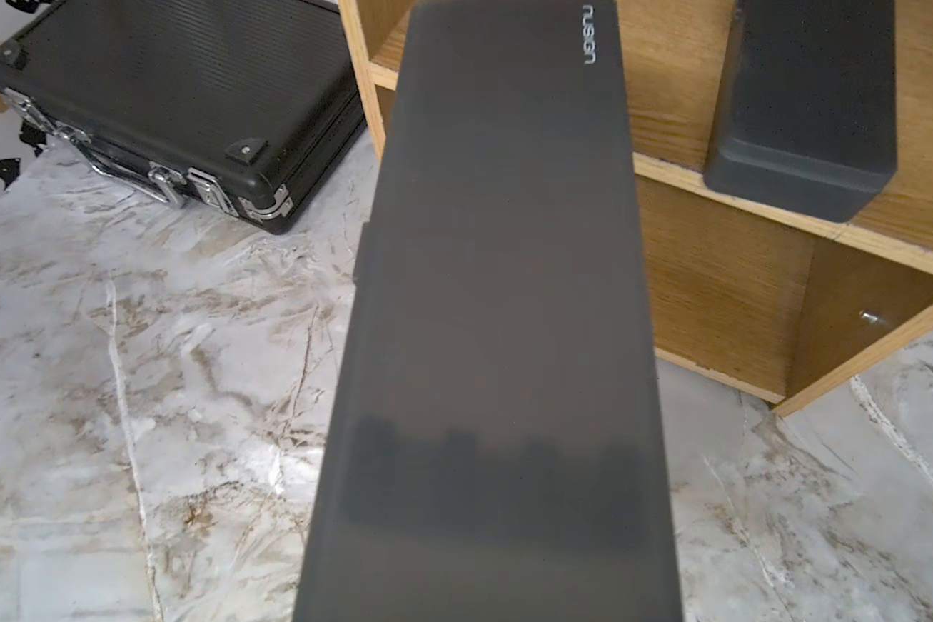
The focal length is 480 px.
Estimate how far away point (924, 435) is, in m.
0.355
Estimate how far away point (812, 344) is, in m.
0.335
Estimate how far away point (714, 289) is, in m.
0.377
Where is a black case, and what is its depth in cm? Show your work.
Location: (180, 65)
Edge pixels: (31, 22), (349, 142)
Size in pixels = √((349 − 31)² + (142 − 22)²) = 340 px
Actual size ≈ 31.1 cm
Distance = focal length × actual size ÷ size in pixels = 480 × 31.1 ÷ 340 = 43.9 cm
